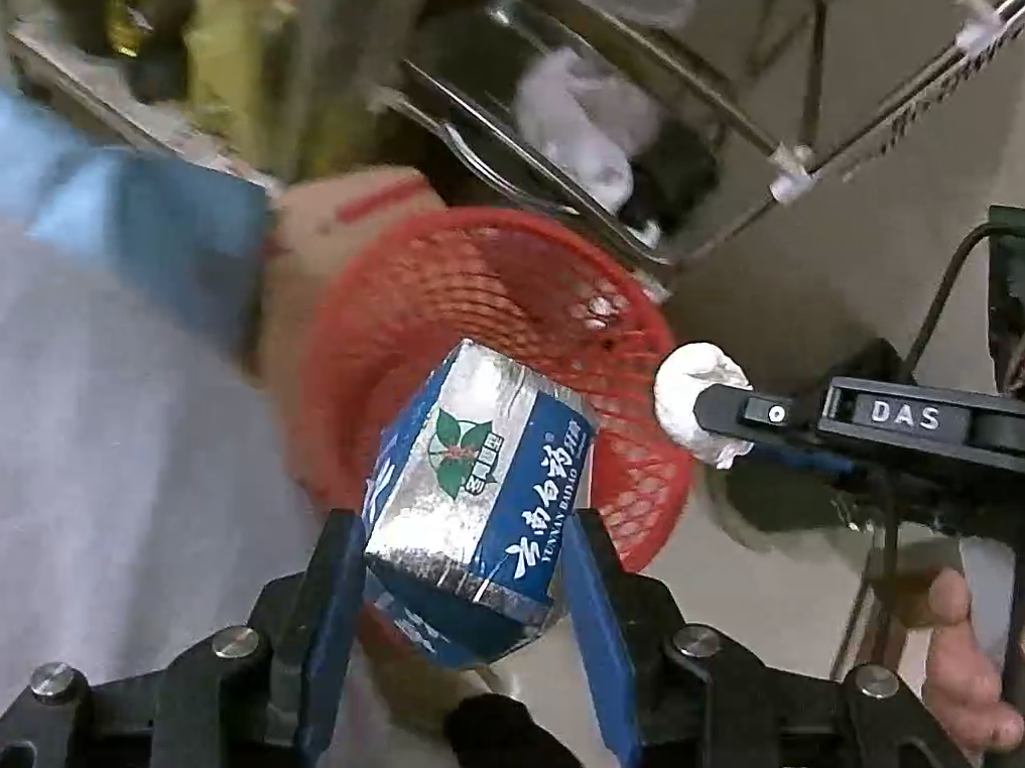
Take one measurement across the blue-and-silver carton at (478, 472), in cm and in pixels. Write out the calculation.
Actual span ≈ 6.8 cm
Opposite edges: (433, 661), (507, 358)
Apparent span = √((507 − 433)² + (661 − 358)²) = 312 px
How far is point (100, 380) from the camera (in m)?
0.216
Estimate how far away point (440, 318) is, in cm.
44.9
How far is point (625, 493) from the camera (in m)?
0.403
